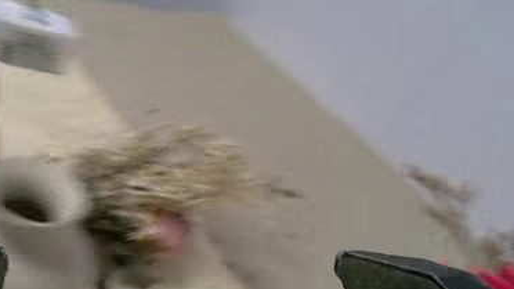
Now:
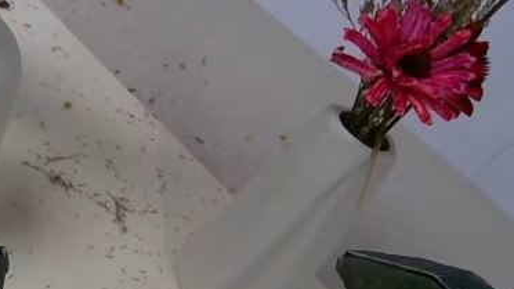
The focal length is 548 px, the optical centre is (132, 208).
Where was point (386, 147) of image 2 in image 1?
out of view
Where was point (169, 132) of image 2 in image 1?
out of view
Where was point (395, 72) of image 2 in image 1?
out of view
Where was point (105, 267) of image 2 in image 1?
out of view
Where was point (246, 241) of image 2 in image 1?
out of view
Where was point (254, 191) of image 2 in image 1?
out of view
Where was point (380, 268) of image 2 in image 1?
on the gripper
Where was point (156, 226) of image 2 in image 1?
out of view
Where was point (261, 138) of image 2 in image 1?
out of view
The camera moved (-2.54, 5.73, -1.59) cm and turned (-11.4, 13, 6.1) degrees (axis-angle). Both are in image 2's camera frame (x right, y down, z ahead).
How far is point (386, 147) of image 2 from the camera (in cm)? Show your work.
Match in image 1: out of view, so can't triangulate
Depth by eye ≈ 28.5 cm
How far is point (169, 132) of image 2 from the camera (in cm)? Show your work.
Match in image 1: out of view, so can't triangulate
Depth by eye ≈ 48.2 cm
